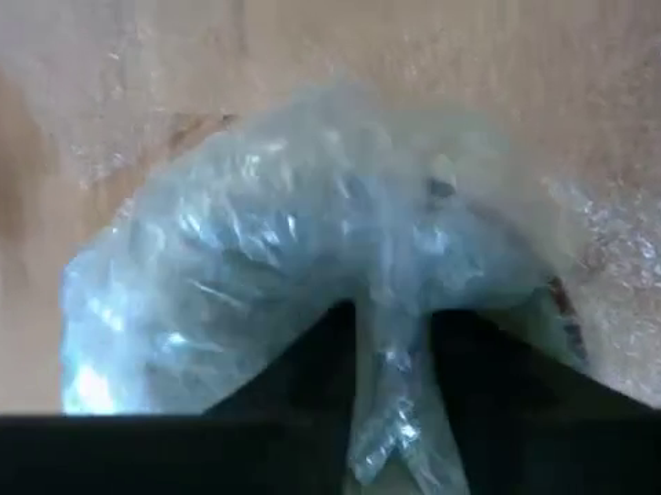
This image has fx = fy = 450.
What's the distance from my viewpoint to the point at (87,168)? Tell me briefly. Along the camera's viewing axis, the point at (87,168) is 19.3 cm out.
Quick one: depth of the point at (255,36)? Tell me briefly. The depth of the point at (255,36) is 17.4 cm.
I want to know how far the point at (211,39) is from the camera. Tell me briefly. Seen from the camera, the point at (211,39) lies at a depth of 17.6 cm.
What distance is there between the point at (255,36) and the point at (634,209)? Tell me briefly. As the crow flies, the point at (255,36) to the point at (634,209) is 16.5 cm.
